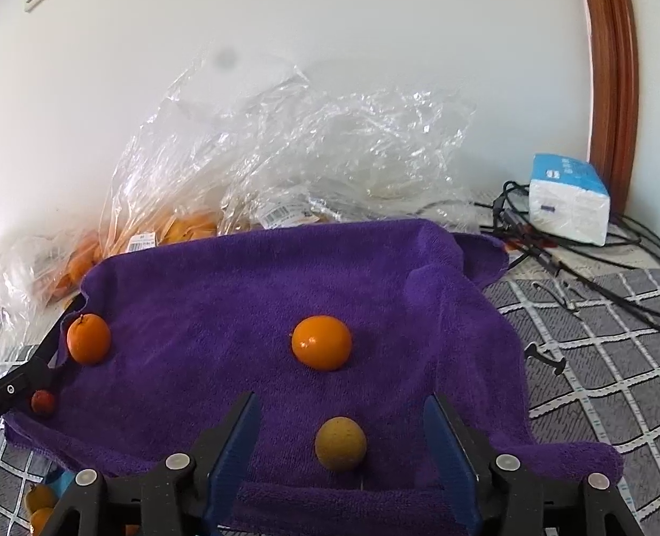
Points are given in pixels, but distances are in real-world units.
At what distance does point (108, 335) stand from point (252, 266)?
13.9 cm

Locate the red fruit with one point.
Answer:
(42, 402)

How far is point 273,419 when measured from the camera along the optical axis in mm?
160

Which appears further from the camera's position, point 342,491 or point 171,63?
point 171,63

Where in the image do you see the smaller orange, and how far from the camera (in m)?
[321, 342], 0.171 m

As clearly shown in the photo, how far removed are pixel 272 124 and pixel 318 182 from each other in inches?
3.84

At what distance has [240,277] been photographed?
28.0 cm

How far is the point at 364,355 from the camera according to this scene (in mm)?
187

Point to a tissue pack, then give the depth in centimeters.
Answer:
(568, 198), 25.5 centimeters

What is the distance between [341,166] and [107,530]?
33.8 cm

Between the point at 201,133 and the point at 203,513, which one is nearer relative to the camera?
the point at 203,513

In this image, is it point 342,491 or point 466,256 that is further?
point 466,256

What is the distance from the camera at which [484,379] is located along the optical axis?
0.131 metres

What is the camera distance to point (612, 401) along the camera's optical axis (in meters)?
0.123

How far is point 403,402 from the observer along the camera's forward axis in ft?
0.506

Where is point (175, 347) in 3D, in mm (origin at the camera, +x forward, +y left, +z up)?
(217, 114, -55)

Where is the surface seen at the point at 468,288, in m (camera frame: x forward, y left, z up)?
(0.176, -0.079, -0.010)

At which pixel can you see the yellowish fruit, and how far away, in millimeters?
(340, 444), 124 millimeters

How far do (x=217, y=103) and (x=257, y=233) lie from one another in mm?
208

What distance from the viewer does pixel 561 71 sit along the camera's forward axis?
31.5 centimetres

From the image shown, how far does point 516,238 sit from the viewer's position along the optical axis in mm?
278
